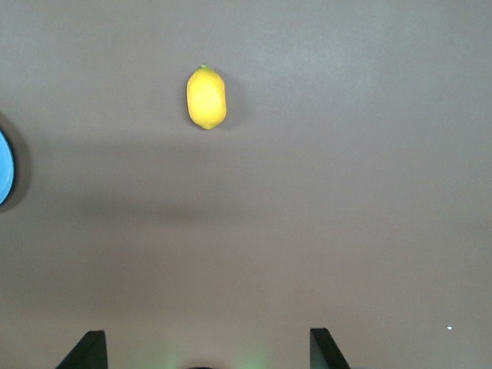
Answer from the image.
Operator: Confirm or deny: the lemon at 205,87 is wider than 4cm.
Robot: yes
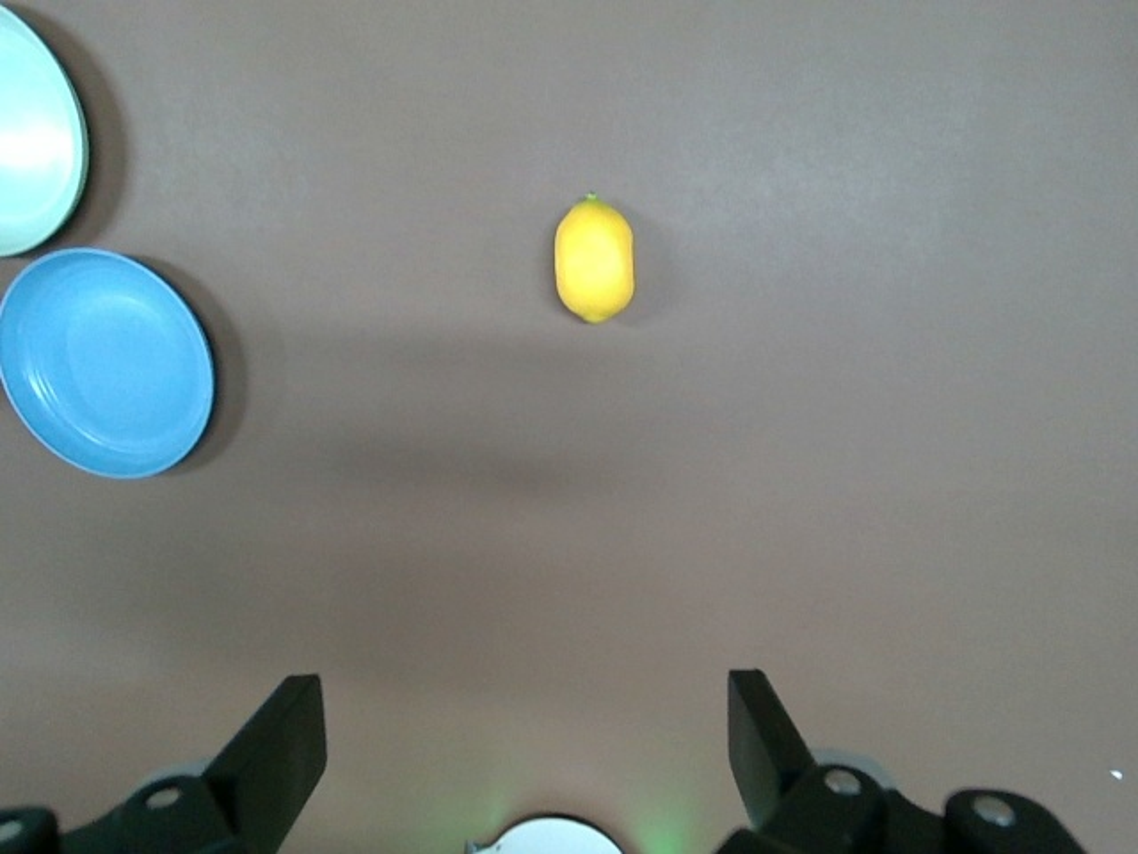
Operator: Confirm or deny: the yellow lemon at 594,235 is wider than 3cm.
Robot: yes
